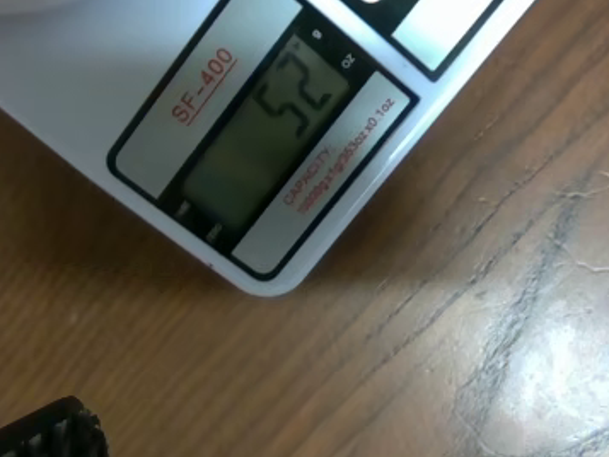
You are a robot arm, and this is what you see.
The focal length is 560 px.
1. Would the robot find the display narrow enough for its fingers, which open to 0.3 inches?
No
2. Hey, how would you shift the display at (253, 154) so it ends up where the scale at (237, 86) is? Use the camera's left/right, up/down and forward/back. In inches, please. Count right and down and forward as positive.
-0.1, -0.7, -0.2
